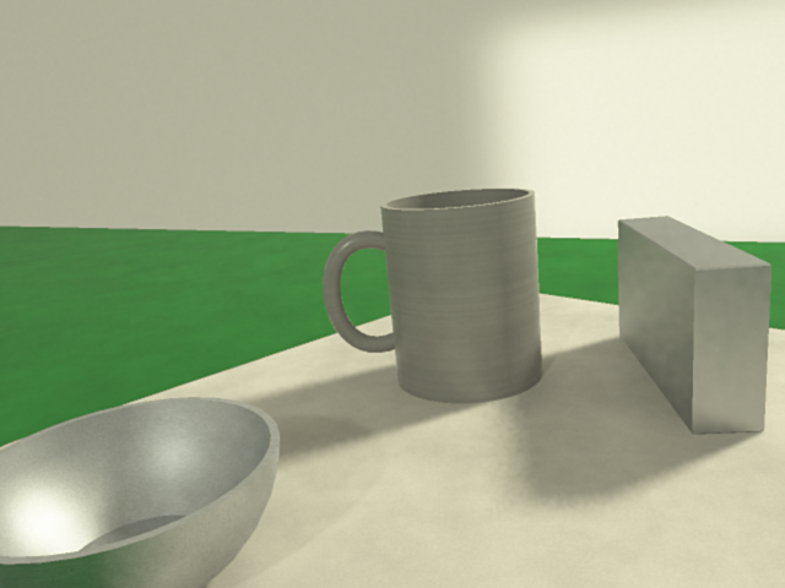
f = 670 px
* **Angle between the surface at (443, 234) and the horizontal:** 90 degrees
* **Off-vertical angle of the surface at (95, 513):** 45 degrees
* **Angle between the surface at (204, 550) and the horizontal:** 70 degrees
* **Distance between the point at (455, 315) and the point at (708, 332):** 5 inches
